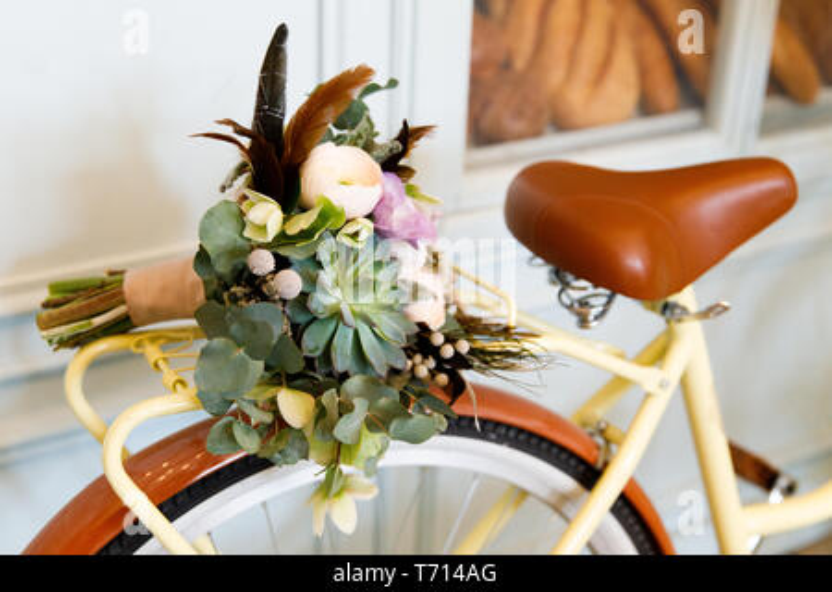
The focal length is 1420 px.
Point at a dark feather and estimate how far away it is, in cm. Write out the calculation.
Position in the image: (272, 91)
Endpoints: (278, 26), (278, 156)
Apparent span = 156 - 26 = 130 px
True span ≈ 9.8 cm
Distance from the camera = focal length · true span / apparent span = 1420 · 9.8 / 130 = 107.0 cm
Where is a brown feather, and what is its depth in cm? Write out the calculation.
Position in the image: (322, 113)
Endpoints: (283, 163), (363, 65)
Apparent span = √((363 - 283)² + (163 - 65)²) = 127 px
True span ≈ 9.5 cm
Distance from the camera = focal length · true span / apparent span = 1420 · 9.5 / 127 = 106.2 cm
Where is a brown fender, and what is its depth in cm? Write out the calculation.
Position in the image: (196, 463)
Endpoints: (41, 530), (590, 441)
Apparent span = √((590 - 41)² + (530 - 441)²) = 556 px
True span ≈ 46.9 cm
Distance from the camera = focal length · true span / apparent span = 1420 · 46.9 / 556 = 119.8 cm
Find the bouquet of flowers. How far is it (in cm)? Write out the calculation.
Position in the image: (311, 295)
Endpoints: (278, 28), (352, 528)
Apparent span = √((352 - 278)² + (528 - 28)²) = 505 px
True span ≈ 38.8 cm
Distance from the camera = focal length · true span / apparent span = 1420 · 38.8 / 505 = 109.1 cm
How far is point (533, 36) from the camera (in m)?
1.676
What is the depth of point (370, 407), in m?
1.096
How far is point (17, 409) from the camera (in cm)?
139.5
